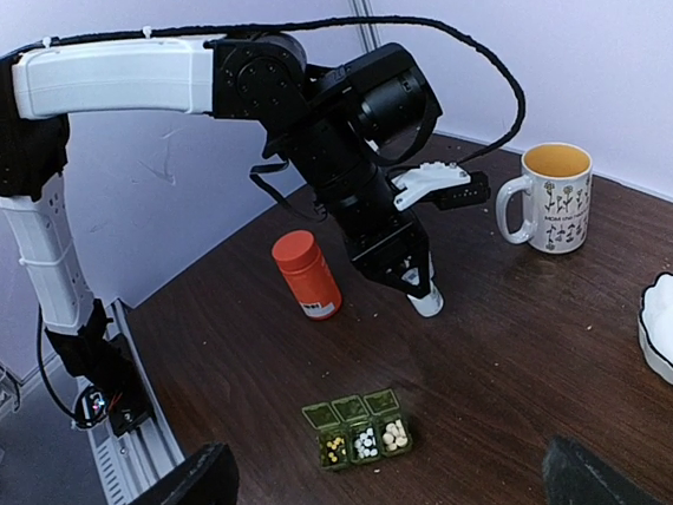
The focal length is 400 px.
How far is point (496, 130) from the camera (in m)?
0.73
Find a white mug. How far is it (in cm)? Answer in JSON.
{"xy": [555, 181], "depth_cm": 41.2}
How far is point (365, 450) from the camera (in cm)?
35.1
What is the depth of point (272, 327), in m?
0.51
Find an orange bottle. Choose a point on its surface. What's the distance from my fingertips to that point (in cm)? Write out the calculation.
Where the fingertips would meet: at (390, 468), depth ≈ 9.2 cm
Orange bottle: at (298, 254), depth ≈ 43.5 cm
Ahead = object depth − fingertip depth = 43.5 − 9.2 = 34.3 cm
Right of the fingertips ≈ -9.6 cm
Down from the fingertips ≈ -5.5 cm
Straight-line distance = √(ahead² + right² + down²) = √(34.3² + (-9.6)² + (-5.5)²) = 36.0 cm
